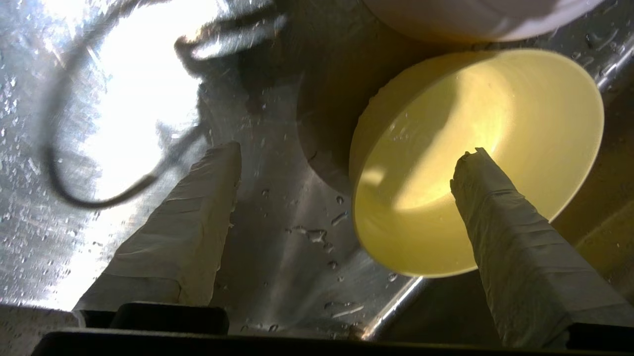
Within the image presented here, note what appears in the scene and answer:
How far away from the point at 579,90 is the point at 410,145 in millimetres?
80

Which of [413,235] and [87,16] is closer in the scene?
[87,16]

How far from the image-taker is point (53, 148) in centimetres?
14.7

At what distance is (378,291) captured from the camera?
24.8 centimetres

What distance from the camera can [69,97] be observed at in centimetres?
13.9

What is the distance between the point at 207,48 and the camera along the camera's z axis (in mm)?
142

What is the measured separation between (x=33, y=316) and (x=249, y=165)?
15.2cm

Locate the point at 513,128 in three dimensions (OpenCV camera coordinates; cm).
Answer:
(11.1, -2.9, 18.1)

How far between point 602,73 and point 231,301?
10.69 inches

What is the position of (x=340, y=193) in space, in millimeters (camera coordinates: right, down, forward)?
(13, 9, 197)

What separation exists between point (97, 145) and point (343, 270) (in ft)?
0.552

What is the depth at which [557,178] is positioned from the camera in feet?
0.547

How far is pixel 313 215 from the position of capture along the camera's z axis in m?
0.201

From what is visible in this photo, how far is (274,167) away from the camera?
179 millimetres

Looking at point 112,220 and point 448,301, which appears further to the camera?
point 448,301

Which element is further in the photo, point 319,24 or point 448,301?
point 448,301

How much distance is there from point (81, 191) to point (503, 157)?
0.770ft

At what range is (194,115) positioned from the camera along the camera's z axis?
0.156 metres

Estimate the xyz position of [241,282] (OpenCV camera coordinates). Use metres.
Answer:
(-0.052, 0.070, 0.215)

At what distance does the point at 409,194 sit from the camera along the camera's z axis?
203 millimetres

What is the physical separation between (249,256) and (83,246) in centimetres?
9.1
